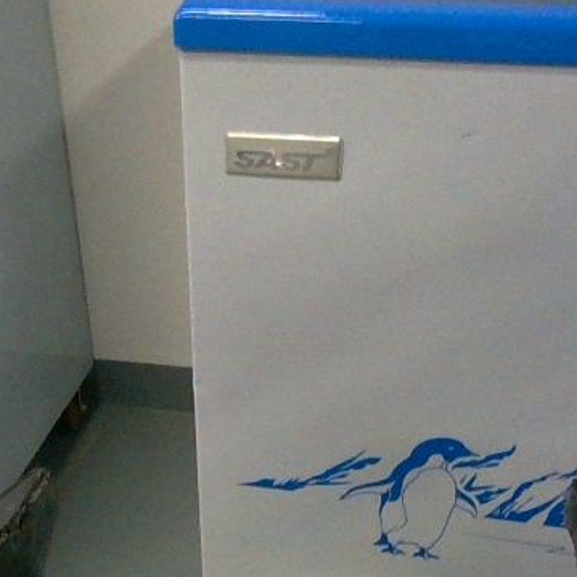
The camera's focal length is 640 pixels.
In order to align with the fridge at (476, 204), should the arm translate left or right?
Right for the fridge at (476, 204).
What depth does the camera see the fridge at (476, 204) at?
Somewhere near 37.5 cm.
